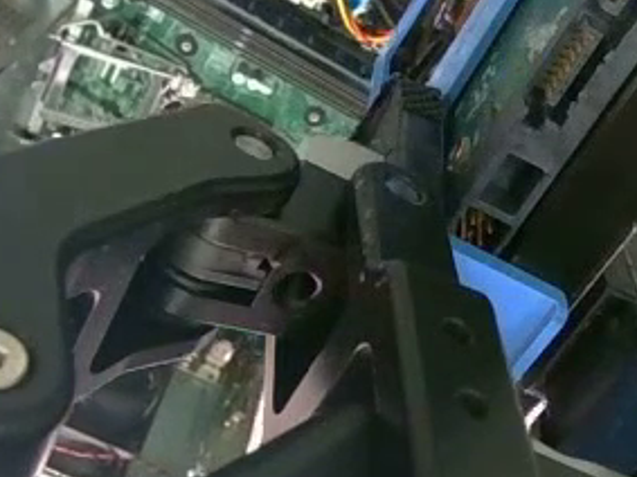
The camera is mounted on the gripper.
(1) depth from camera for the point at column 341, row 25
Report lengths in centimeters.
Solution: 44.1 cm
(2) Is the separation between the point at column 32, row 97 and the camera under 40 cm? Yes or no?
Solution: no
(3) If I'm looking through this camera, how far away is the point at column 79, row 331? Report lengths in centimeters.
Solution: 9.7 cm
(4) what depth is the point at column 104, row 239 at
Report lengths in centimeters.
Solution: 8.9 cm
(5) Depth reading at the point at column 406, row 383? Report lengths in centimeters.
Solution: 7.9 cm
